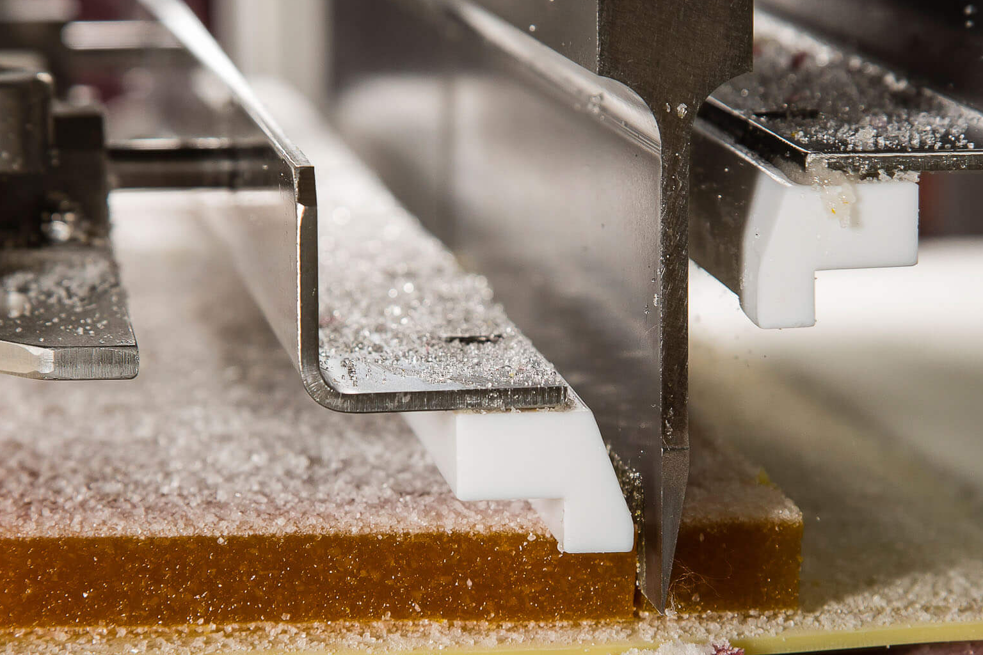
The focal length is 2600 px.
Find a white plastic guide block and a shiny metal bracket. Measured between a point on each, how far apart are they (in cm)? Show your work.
White plastic guide block: at (535, 469), depth ≈ 34.3 cm
Shiny metal bracket: at (295, 258), depth ≈ 33.5 cm
Gap in the image plane ≈ 4.1 cm
Depth gap = 34.3 − 33.5 = 0.8 cm
Straight-line distance = √(gap in the image plane² + depth gap²) = √(4.1² + 0.8²) = 4.2 cm
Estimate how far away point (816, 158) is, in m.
0.332
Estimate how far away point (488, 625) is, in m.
0.355
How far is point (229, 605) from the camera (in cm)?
35.4
